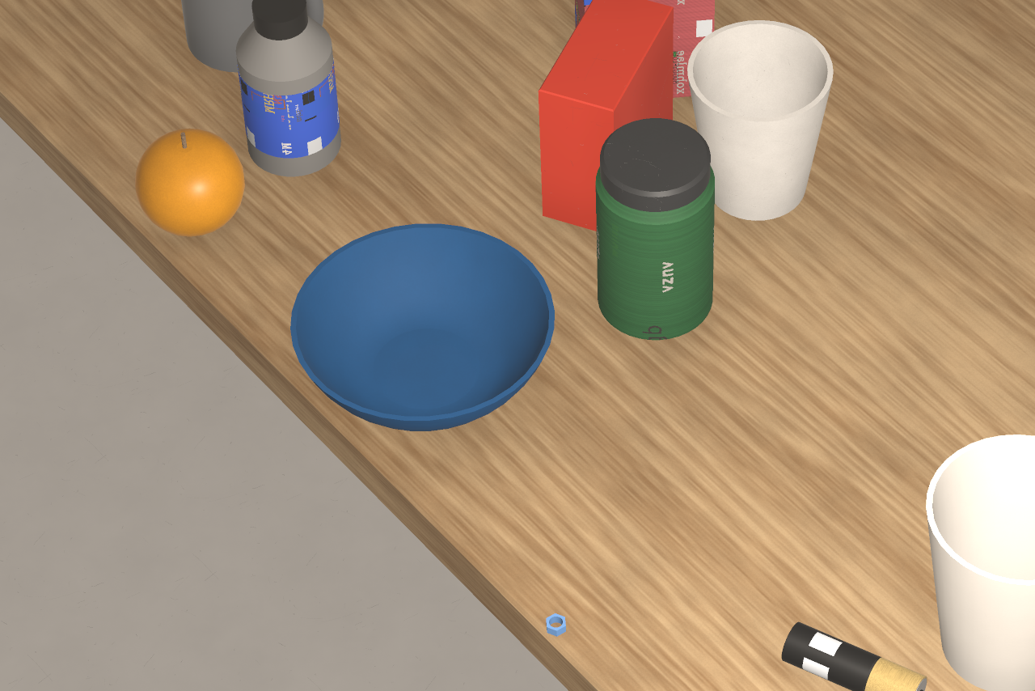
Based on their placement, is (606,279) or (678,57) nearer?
(606,279)

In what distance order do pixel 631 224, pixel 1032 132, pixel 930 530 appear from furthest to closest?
pixel 1032 132, pixel 631 224, pixel 930 530

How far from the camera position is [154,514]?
279.5 centimetres

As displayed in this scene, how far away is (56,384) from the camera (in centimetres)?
289.0

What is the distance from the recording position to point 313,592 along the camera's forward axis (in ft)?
8.981

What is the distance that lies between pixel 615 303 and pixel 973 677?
0.292m

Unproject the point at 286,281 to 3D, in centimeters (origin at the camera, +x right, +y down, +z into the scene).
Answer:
(-12.7, -3.5, 189.9)

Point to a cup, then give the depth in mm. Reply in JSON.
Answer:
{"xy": [759, 112], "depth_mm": 1933}

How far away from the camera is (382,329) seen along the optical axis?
1867 mm

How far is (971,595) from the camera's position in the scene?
1.638 m

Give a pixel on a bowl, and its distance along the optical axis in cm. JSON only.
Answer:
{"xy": [423, 325], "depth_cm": 186.8}

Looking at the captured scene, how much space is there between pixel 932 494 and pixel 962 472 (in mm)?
31

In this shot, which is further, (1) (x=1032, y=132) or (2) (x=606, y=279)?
(1) (x=1032, y=132)

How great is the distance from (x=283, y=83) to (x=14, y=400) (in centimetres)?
104.3

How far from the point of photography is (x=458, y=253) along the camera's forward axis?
1867 mm

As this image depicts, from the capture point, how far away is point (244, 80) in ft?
6.269

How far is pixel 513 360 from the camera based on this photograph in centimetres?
183.9

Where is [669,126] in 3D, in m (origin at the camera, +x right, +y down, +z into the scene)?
(0.079, -0.114, 1.805)

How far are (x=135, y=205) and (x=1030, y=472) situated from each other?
0.549 meters
